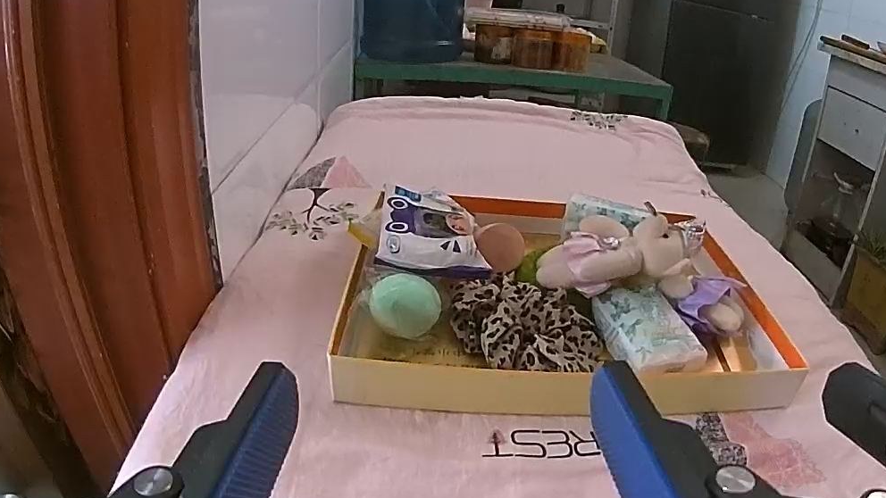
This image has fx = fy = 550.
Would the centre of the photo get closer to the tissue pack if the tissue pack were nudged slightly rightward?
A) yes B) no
B)

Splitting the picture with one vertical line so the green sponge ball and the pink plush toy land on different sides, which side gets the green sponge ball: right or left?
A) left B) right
A)

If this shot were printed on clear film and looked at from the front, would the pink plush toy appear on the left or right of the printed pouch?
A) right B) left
A)

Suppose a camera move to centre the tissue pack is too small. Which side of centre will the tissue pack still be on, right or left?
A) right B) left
A)

